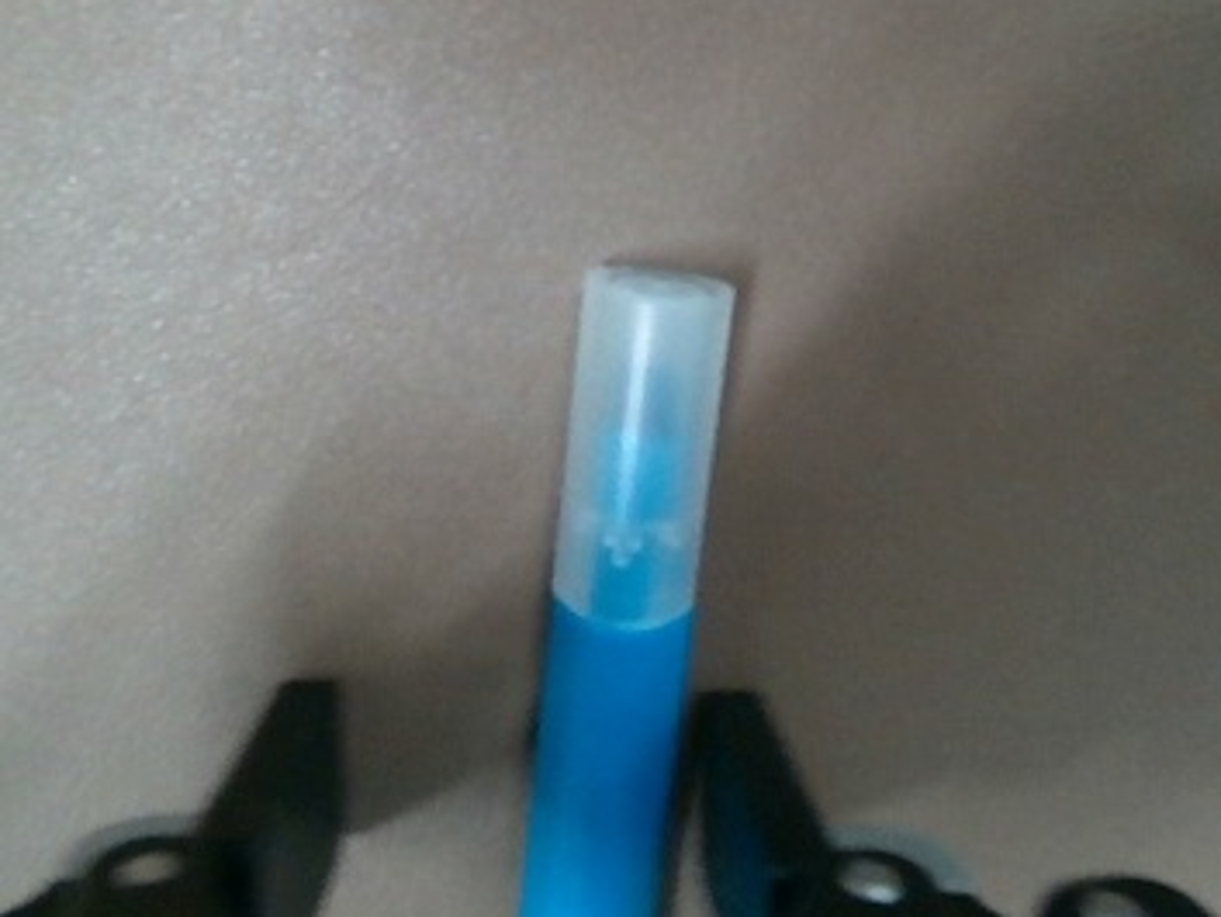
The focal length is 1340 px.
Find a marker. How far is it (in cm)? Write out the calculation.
Position in the image: (652, 323)
Endpoints: (547, 681), (681, 696)
Span in pixels = √((681 - 547)² + (696 - 681)²) = 135 px
Actual span ≈ 1.5 cm
Depth = focal length × actual span / span in pixels = 1340 × 1.5 / 135 = 14.9 cm
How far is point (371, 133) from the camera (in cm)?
14.4
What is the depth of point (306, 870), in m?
0.144
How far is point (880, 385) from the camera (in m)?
0.145
